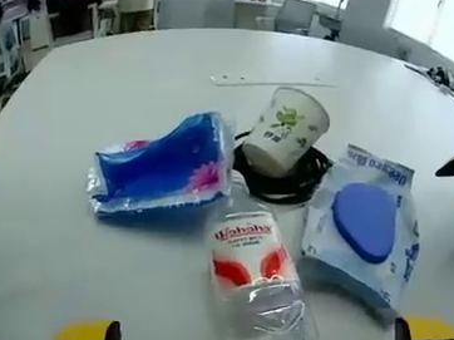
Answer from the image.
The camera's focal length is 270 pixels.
<question>Tell me how wide the paper cup is.
(A) 10 cm
(B) 6 cm</question>
<answer>(B)</answer>
<question>How far off is the paper cup from whoever took this picture?
(A) 37 cm
(B) 53 cm
(C) 25 cm
(D) 17 cm</question>
<answer>(C)</answer>
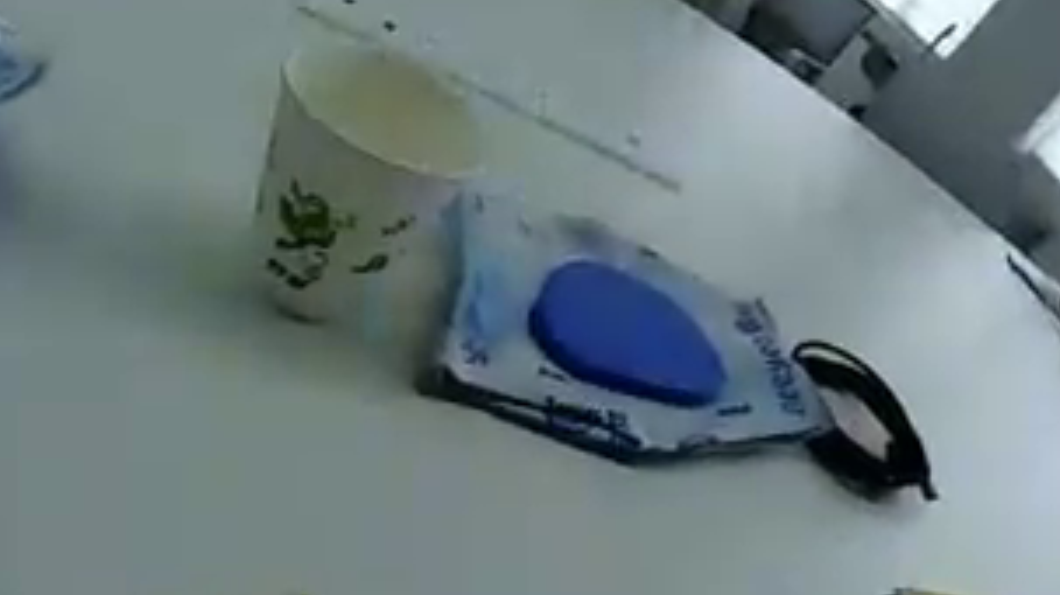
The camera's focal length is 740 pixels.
<question>How far off is the paper cup near (x=337, y=169) from whoever took this picture?
(A) 45 cm
(B) 9 cm
(C) 98 cm
(D) 20 cm</question>
<answer>(D)</answer>
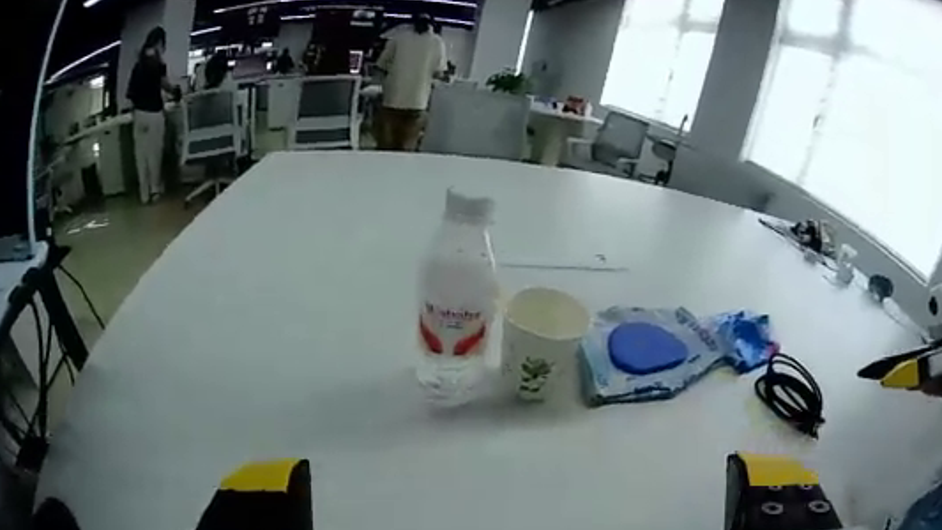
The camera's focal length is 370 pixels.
<question>How far off is the white cap near (x=469, y=209) from whoever took this picture?
(A) 13 cm
(B) 22 cm
(C) 37 cm
(D) 8 cm</question>
<answer>(B)</answer>
